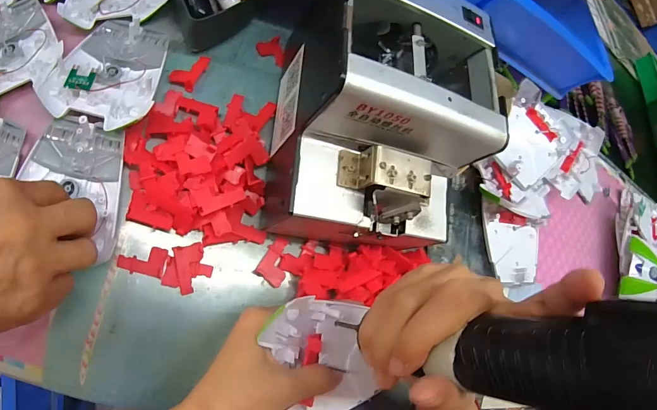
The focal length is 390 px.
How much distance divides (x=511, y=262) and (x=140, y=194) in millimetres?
366

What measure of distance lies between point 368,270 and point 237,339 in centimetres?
12.3

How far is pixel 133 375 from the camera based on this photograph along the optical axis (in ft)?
0.799

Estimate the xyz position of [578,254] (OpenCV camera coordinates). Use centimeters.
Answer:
(37.3, 6.4, 48.8)

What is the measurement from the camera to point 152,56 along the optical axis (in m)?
0.282

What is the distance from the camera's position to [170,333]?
26.3cm

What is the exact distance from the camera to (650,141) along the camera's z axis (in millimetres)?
774

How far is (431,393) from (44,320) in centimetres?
26.4

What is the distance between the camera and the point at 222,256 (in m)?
0.291

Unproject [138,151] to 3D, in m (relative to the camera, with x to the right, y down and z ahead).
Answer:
(-0.141, -0.043, 0.266)

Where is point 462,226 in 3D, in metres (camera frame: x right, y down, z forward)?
(0.143, 0.021, 0.397)

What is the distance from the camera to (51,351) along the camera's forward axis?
8.61 inches

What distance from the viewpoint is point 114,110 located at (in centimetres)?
25.8

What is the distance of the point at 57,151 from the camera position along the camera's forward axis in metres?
0.241

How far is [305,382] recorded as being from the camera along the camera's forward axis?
0.203m
